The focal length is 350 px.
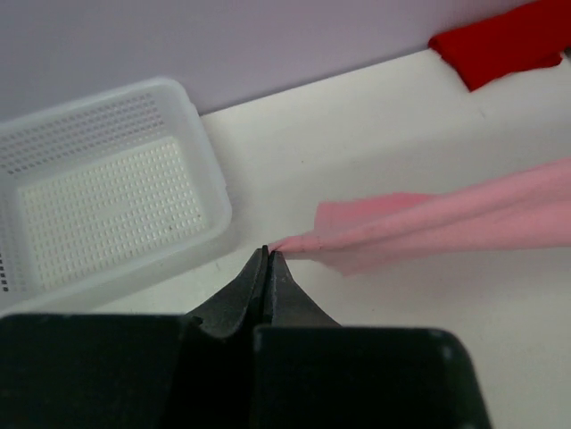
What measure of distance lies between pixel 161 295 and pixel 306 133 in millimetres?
369

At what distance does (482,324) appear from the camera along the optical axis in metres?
0.541

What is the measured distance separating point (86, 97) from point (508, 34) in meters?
0.797

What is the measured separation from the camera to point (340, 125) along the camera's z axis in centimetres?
64.5

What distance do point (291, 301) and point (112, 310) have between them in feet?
1.691

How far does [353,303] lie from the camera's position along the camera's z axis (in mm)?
541

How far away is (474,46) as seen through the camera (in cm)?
69.1

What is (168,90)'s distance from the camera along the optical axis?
52.3 centimetres

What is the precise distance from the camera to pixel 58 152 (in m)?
0.550

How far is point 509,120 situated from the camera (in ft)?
2.194

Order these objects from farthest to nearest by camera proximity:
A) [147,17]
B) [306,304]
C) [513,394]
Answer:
[513,394] → [147,17] → [306,304]

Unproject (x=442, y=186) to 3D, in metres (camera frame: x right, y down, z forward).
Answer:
(0.281, -0.054, 0.615)

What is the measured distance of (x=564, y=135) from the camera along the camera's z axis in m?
0.664

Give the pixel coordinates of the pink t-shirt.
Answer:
[428, 223]

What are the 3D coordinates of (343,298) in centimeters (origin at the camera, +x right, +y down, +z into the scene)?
(9.1, 12.7, 54.2)

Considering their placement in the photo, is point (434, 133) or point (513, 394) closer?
point (513, 394)

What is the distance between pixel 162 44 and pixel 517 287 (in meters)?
0.652

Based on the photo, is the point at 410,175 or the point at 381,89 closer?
the point at 410,175
